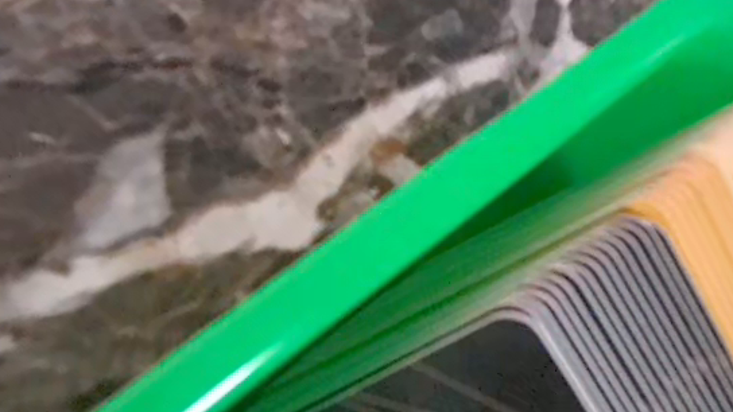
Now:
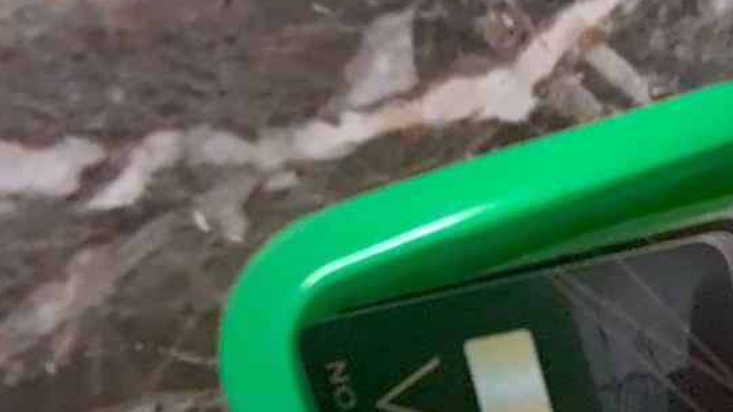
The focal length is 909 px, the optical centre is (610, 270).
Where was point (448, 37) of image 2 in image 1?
[208, 159]
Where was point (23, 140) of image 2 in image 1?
out of view
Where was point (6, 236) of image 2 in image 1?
out of view
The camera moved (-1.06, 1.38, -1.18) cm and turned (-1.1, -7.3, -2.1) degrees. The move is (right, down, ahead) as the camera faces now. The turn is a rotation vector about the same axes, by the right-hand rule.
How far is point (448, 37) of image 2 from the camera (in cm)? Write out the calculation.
Same point in image 1: (208, 159)
Lens distortion: small, but non-square pixels can throw off triangulation
Depth by eye ≈ 12.2 cm
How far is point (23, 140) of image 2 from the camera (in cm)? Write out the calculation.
Same point in image 1: out of view, so can't triangulate
Depth by eye ≈ 10.1 cm
